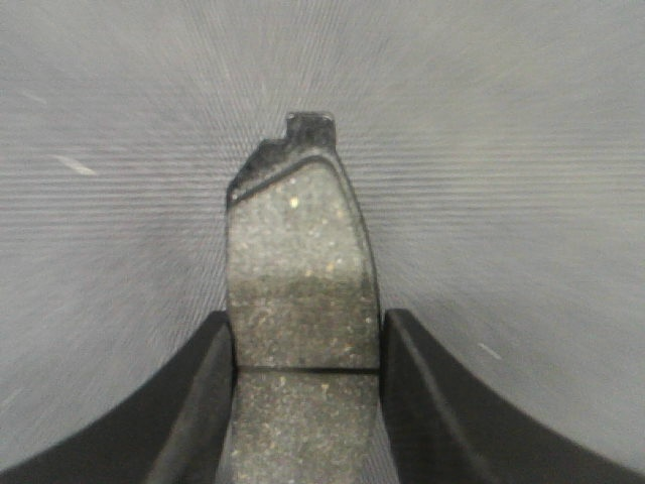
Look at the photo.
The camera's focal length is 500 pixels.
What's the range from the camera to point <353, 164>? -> 175 mm
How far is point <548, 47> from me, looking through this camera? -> 179 mm
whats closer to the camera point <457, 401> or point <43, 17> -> point <457, 401>
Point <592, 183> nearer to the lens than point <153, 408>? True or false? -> false
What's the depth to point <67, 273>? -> 170 mm
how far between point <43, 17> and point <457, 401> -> 173 mm
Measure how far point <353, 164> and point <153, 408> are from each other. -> 117 mm
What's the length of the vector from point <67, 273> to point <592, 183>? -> 187 mm
